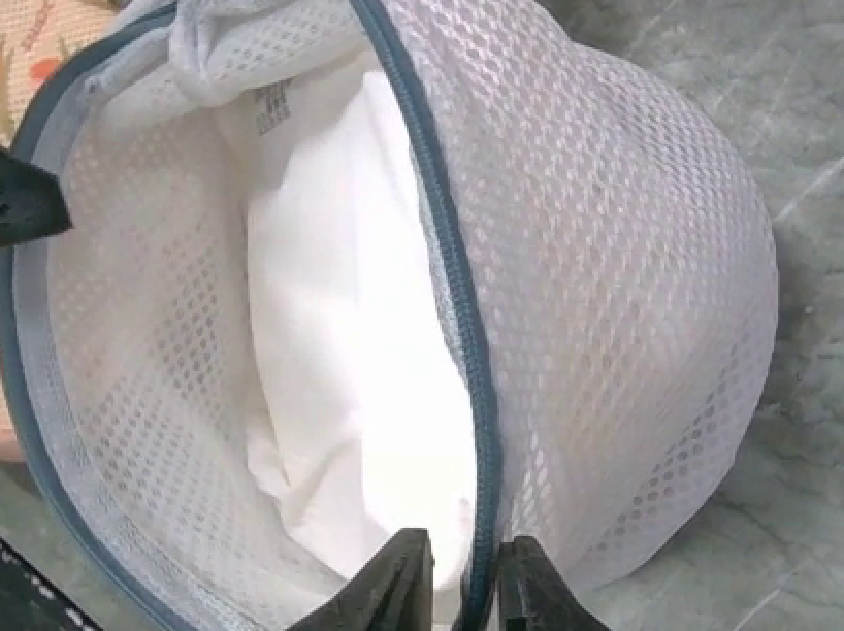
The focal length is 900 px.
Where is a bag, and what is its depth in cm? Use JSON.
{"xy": [273, 273], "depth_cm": 21.5}
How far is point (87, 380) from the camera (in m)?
0.21
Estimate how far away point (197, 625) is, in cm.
19.3
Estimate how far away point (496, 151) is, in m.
0.15
